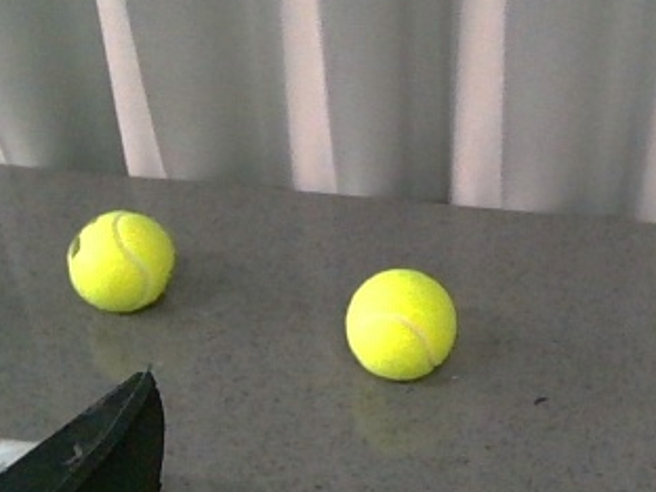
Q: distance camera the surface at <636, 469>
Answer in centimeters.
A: 44.9
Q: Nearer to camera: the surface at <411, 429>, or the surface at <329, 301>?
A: surface at <411, 429>
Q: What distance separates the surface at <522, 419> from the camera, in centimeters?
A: 48.8
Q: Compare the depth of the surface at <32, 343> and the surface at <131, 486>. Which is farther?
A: surface at <32, 343>
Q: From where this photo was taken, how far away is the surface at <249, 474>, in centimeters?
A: 46.8
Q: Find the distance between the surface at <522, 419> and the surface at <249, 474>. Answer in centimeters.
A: 15.9
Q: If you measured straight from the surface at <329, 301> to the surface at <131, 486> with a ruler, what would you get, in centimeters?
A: 50.4
